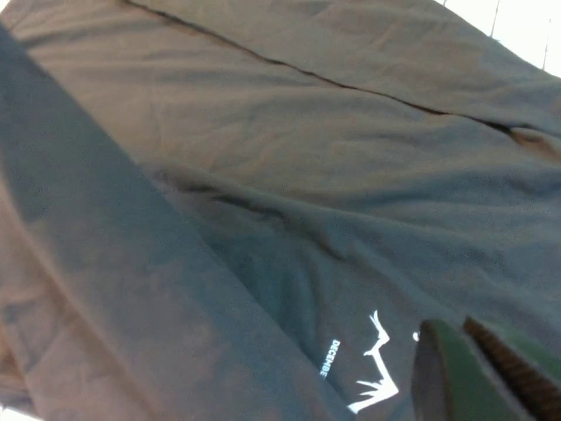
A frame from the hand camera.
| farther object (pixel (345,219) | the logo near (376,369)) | pixel (345,219) |
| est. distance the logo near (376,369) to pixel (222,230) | 5.9 inches |
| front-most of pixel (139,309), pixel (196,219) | pixel (139,309) |
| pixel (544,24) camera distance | 20.7 inches |
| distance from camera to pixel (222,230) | 15.9 inches |
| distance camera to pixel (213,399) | 11.6 inches |
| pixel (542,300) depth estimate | 14.4 inches |
